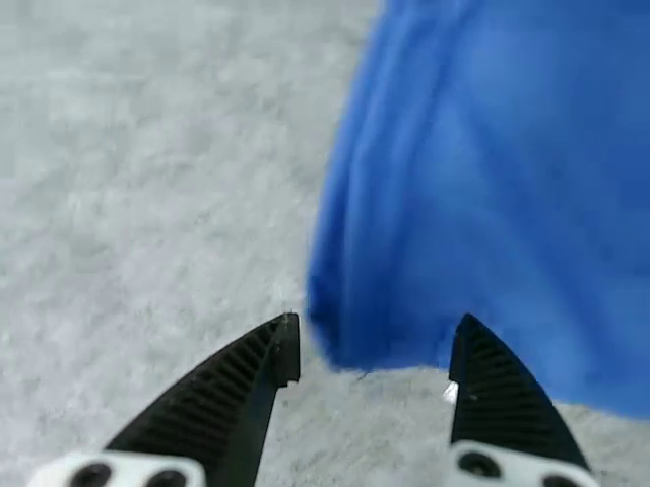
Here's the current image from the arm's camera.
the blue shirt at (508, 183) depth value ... 5.3 inches.
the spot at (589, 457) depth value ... 7.1 inches.
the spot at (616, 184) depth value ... 5.3 inches.
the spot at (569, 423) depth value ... 6.9 inches.
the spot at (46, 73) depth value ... 5.1 inches.
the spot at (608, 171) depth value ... 5.2 inches.
